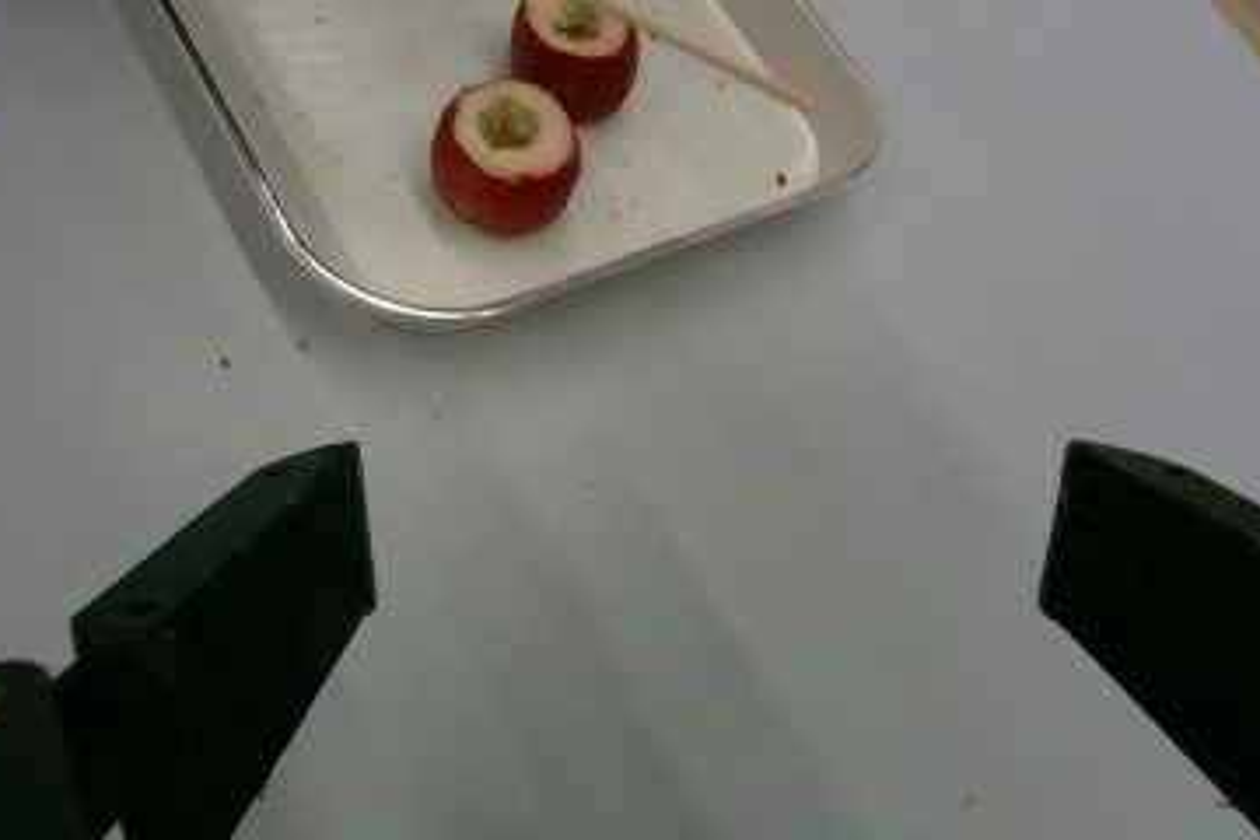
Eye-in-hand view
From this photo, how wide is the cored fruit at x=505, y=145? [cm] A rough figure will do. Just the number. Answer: 3
